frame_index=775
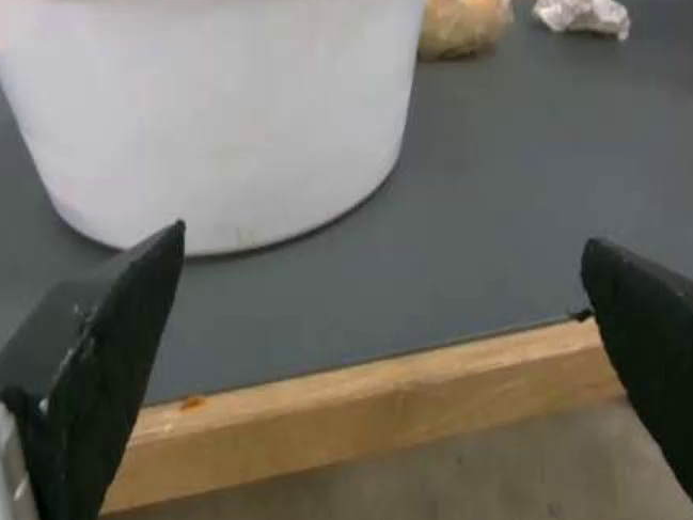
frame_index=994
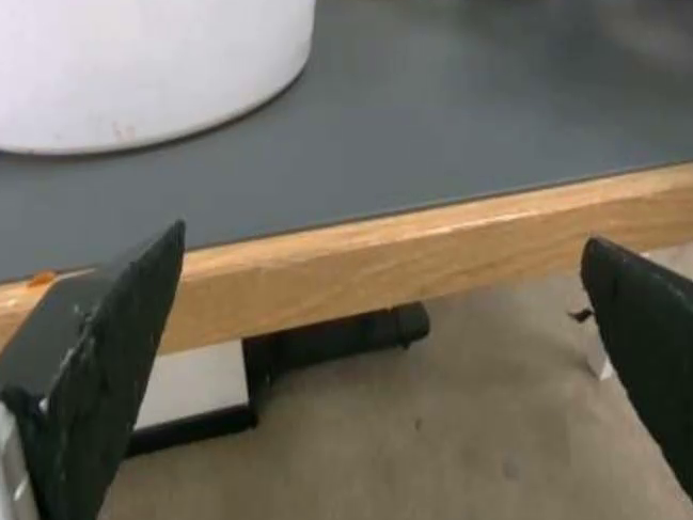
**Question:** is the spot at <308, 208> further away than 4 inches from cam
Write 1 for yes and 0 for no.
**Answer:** 1

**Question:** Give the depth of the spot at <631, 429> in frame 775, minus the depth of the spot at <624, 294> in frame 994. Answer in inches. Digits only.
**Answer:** 41.3

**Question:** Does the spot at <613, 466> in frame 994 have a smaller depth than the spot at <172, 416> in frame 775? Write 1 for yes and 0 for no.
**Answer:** 0

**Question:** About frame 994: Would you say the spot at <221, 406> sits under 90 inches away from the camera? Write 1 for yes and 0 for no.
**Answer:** 1

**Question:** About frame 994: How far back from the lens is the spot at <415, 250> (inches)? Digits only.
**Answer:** 6.9

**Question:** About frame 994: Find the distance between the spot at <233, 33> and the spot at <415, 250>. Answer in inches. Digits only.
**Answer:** 3.9

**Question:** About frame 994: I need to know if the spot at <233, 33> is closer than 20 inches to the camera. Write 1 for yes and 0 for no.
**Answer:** 1

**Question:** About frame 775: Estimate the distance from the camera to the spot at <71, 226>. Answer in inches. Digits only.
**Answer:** 9.4

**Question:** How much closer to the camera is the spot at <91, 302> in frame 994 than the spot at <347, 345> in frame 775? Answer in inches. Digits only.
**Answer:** 3.5

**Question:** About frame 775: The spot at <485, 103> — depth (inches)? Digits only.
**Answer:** 13.0

